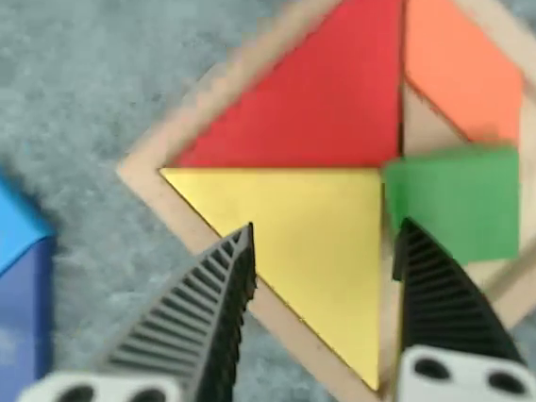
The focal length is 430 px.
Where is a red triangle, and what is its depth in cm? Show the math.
Position in the image: (321, 98)
Edge pixels: (286, 56), (384, 160)
Size in the image = √((384 - 286)² + (160 - 56)²) = 143 px
Physical size ≈ 4.4 cm
Distance from the camera = focal length × physical size / size in the image = 430 × 4.4 / 143 = 13.2 cm
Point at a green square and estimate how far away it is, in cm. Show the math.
Position in the image: (458, 197)
Edge pixels: (390, 213), (519, 198)
Size in the image = √((519 - 390)² + (213 - 198)²) = 130 px
Physical size ≈ 3.8 cm
Distance from the camera = focal length × physical size / size in the image = 430 × 3.8 / 130 = 12.6 cm
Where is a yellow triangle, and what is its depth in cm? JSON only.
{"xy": [302, 230], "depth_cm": 13.3}
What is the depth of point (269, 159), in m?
0.133
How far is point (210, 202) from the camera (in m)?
0.134
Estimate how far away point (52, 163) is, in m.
0.143
